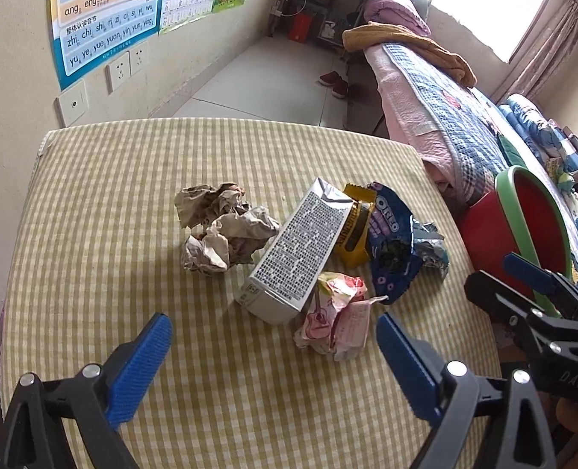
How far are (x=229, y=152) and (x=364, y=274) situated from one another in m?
0.19

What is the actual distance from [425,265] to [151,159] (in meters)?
0.31

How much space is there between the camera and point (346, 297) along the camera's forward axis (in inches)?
7.35

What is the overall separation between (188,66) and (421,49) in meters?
1.12

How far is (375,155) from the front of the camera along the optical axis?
35.2cm

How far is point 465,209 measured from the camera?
383mm

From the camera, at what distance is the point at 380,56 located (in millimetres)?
891

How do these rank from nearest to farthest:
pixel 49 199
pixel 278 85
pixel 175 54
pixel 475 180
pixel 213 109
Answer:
pixel 49 199, pixel 475 180, pixel 175 54, pixel 213 109, pixel 278 85

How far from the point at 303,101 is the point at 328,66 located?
703 mm

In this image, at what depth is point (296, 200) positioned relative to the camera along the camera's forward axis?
10.41 inches

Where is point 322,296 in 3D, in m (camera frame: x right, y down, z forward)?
(0.024, 0.044, 0.186)

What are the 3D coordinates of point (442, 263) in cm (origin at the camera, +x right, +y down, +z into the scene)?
(16.8, 3.0, 25.1)

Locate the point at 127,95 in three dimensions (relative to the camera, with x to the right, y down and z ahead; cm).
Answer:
(-46.2, -41.0, 58.0)

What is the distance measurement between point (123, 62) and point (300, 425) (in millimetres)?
812

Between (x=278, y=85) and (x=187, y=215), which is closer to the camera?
(x=187, y=215)

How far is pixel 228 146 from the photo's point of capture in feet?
0.91

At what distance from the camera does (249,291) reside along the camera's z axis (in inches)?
6.44

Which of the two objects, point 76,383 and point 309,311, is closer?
point 76,383

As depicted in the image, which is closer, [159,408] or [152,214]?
[159,408]

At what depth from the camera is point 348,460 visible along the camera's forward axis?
0.15 metres

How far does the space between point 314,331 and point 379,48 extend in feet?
4.25

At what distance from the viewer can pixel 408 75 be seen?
63.1 cm

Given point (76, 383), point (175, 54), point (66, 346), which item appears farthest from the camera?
point (175, 54)
